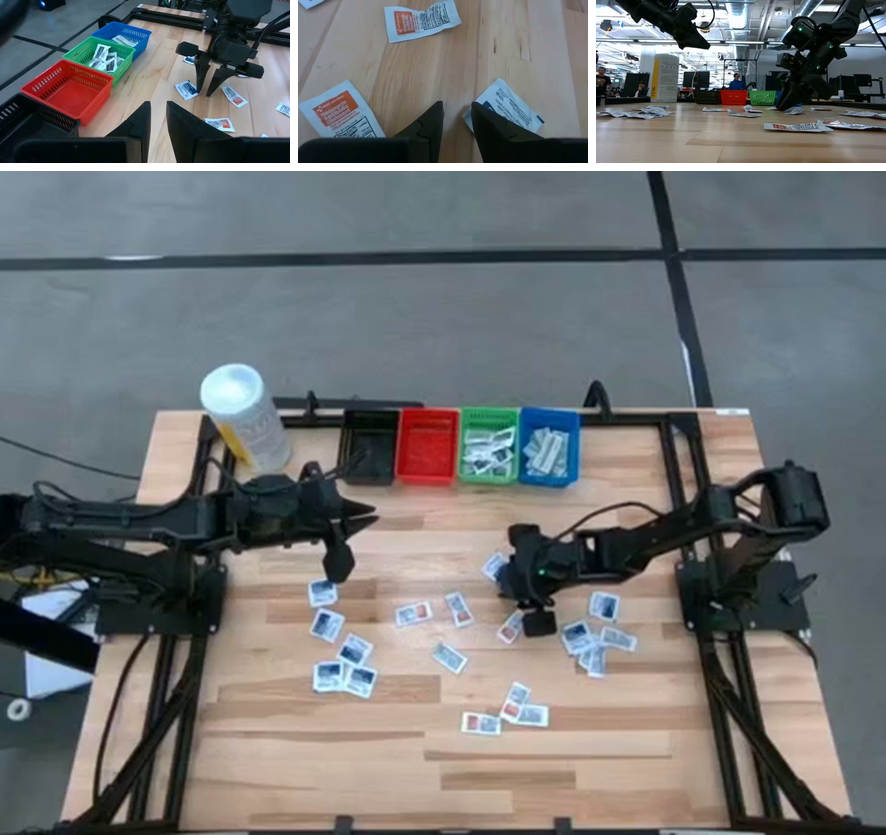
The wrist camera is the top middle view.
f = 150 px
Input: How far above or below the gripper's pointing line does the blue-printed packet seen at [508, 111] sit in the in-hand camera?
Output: down 0.3 cm
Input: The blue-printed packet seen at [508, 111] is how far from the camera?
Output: 10.9 cm
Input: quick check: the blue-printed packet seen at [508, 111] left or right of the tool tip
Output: right
